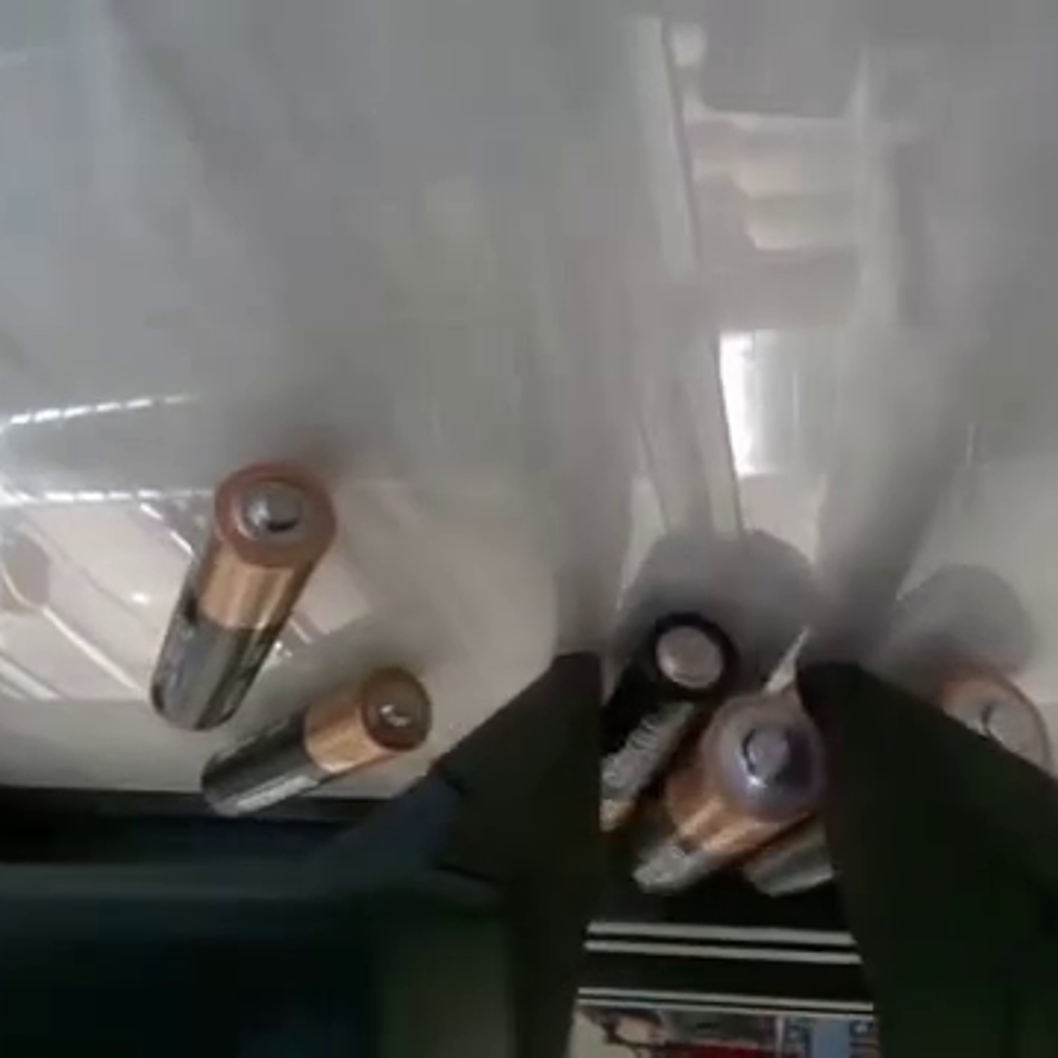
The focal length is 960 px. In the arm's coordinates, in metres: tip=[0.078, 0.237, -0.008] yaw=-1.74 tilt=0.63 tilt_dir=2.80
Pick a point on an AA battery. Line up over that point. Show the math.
AA battery: pixel (271, 512)
Where the gripper would land: (710, 704)
Offset right in the picture ≈ -0.042 m
Offset up in the picture ≈ 0.032 m
Picture right, in the arm's axes = (cos(yaw), sin(yaw)) = (cos(-1.74), sin(-1.74)) = (-0.168, -0.986)
Picture up, in the arm's axes = (-sin(yaw), cos(yaw)) = (0.986, -0.168)
Move = offset right × picture right + offset up × picture up = -0.042 × (-0.168, -0.986) + 0.032 × (0.986, -0.168) = (0.039, 0.036) m
Target = tip + move = (0.078, 0.237) + (0.039, 0.036) = (0.117, 0.273) m
Distance to move = √(0.039² + 0.036²) = 0.053 m
Lined up before the move (within 0.02 m)? 0.053 ≥ 0.02, so no
